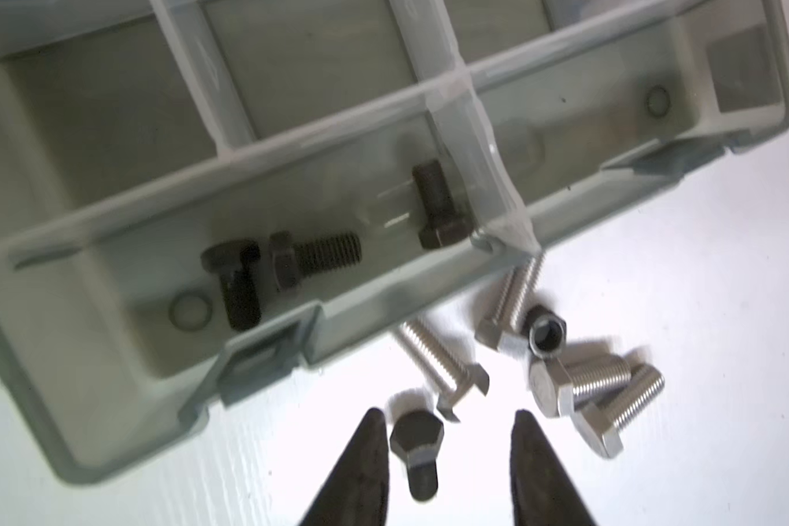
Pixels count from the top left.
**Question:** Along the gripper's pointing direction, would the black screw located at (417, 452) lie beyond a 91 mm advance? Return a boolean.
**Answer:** false

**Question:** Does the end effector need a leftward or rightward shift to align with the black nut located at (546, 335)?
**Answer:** right

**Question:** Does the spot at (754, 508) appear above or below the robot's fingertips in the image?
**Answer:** below

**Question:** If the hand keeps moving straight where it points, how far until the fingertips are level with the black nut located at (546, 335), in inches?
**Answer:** roughly 3.4 in

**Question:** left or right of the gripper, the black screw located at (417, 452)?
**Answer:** left

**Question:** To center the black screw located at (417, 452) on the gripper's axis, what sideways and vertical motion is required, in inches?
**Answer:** left by 0.6 in, then down by 2.8 in

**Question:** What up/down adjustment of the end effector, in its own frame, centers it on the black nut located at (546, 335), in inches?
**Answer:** down by 2.1 in

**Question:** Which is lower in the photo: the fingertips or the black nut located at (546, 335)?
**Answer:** the fingertips

